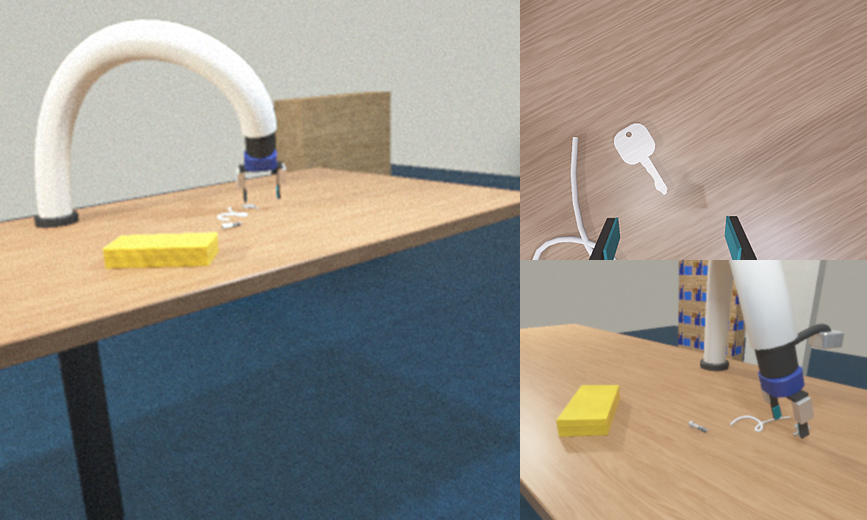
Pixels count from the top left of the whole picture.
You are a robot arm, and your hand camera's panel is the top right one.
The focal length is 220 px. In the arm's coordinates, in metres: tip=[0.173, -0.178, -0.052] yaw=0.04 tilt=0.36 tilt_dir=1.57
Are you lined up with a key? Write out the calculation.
Key: pixel (639, 151)
Going straight down, the gripper lands at: (671, 215)
Offset right in the image: about -0.022 m
Offset up in the image: about 0.045 m
Image right, in the arm's axes = (cos(yaw), sin(yaw)) = (cos(0.04), sin(0.04)) = (0.999, 0.040)
Image up, in the arm's axes = (-sin(yaw), cos(yaw)) = (-0.040, 0.999)
Move = offset right * image right + offset up * image up = -0.022 * (0.999, 0.040) + 0.045 * (-0.040, 0.999) = (-0.024, 0.044) m
Goal = tip + move = (0.173, -0.178) + (-0.024, 0.044) = (0.149, -0.134) m
Distance to move = sqrt((-0.024)^2 + 0.044^2) = 0.050 m
Lined up (within 0.02 m)? 0.050 >= 0.02, so no
